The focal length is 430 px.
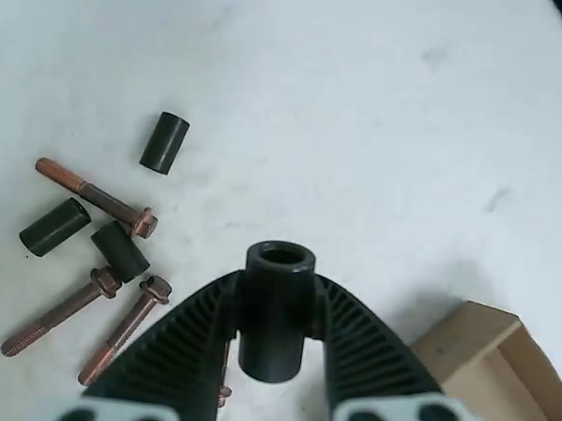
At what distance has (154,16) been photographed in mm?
259

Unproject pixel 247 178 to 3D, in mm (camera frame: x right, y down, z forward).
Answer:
(-21, -20, 272)

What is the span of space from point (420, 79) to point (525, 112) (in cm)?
8.3

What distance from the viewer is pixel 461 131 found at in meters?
0.30

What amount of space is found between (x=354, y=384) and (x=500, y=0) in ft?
1.02

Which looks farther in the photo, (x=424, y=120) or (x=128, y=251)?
(x=424, y=120)

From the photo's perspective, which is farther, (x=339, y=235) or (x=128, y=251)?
(x=339, y=235)

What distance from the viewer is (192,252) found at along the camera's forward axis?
0.27 m

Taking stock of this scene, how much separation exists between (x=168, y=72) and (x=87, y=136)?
61 millimetres

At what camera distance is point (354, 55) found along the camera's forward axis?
11.06 inches

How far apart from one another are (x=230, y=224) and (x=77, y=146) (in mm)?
100

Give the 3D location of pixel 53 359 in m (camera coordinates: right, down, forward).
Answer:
(-0.134, 0.088, 0.255)

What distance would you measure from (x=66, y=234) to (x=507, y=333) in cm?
25.6

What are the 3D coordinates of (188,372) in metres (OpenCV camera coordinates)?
(-0.019, 0.033, 0.088)

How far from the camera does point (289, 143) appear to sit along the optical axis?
0.28 metres

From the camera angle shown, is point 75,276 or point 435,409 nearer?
point 435,409

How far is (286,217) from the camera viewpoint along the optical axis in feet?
0.91

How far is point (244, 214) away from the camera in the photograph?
27.2 centimetres

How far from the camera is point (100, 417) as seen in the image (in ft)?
0.24

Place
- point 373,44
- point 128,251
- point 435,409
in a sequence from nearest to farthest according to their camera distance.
point 435,409, point 128,251, point 373,44

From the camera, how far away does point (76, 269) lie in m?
0.26

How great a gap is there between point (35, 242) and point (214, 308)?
17.4cm

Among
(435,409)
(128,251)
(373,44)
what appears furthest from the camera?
(373,44)
